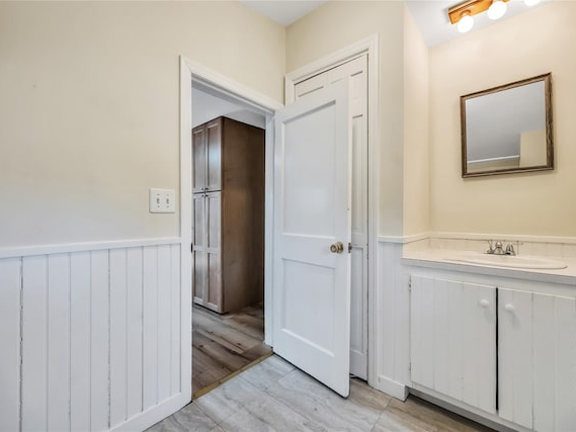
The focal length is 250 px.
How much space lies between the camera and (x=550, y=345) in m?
1.02

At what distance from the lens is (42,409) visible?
106 centimetres

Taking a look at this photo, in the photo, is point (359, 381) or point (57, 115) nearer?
point (57, 115)

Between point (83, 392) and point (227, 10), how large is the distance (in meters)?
2.21

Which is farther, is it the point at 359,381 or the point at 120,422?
the point at 359,381

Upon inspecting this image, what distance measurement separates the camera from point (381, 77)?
1.50 m

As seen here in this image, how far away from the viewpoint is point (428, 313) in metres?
1.33

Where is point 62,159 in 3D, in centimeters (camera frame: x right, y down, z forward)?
(-91, -23, 109)

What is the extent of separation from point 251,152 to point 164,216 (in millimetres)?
1911

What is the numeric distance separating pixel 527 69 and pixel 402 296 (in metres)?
1.61

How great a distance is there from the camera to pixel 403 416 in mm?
1319

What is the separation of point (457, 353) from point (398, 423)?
0.47 meters

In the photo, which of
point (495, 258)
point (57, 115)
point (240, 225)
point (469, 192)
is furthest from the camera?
point (240, 225)

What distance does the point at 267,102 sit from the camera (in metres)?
1.86

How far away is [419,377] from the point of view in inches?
53.6

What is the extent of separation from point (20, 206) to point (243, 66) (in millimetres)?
1410

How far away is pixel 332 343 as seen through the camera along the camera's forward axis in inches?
60.6

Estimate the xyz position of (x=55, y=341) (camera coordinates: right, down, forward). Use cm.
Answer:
(-94, 51, 108)

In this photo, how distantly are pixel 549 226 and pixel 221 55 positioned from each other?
227cm

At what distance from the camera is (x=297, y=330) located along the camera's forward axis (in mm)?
1776

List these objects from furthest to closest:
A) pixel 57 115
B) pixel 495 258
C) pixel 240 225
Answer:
pixel 240 225
pixel 495 258
pixel 57 115

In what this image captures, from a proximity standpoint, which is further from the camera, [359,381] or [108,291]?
[359,381]

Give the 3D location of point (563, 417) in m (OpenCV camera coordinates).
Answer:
(1.17, 0.85, 1.00)
